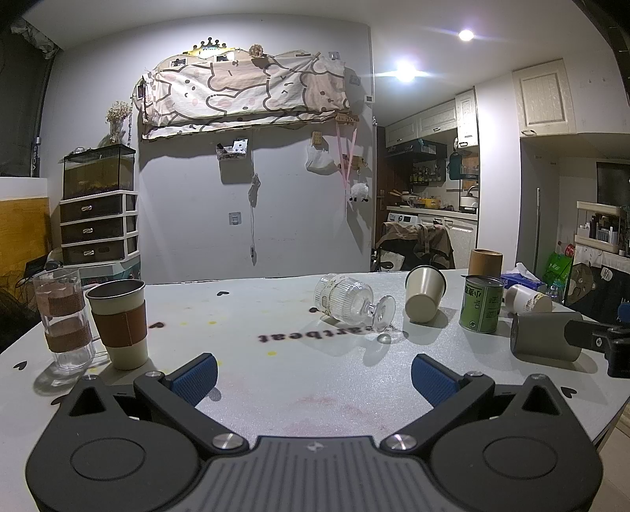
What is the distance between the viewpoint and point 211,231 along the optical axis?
49.19 inches

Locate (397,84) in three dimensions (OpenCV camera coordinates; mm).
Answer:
(679, -1643, 1901)

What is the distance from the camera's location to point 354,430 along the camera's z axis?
24.4cm

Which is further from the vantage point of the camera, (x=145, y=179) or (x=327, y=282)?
(x=145, y=179)

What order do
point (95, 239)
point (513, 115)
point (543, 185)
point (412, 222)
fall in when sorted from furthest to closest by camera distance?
point (412, 222), point (543, 185), point (513, 115), point (95, 239)

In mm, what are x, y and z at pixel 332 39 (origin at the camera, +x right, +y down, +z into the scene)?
(94, -1245, 1083)

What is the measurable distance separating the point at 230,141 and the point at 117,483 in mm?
1335

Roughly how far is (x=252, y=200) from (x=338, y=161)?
0.435 meters

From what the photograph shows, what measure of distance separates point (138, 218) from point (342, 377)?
4.076ft

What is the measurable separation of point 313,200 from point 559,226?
1.880 m

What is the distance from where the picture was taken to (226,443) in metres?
0.061

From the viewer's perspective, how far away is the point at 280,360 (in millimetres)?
365

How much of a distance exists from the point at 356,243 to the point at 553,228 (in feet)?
5.182

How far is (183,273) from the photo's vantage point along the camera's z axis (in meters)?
1.267

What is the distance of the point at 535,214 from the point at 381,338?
1.866m

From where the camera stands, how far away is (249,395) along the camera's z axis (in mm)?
295

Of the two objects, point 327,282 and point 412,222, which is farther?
point 412,222

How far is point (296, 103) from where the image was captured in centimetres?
112.6

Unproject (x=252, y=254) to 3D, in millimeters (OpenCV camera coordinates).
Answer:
(-283, -151, 1318)

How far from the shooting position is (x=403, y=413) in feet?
0.866

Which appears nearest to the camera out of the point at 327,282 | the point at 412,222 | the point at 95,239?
the point at 327,282

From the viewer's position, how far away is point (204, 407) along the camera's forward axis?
26.7cm

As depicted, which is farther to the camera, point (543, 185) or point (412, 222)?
point (412, 222)
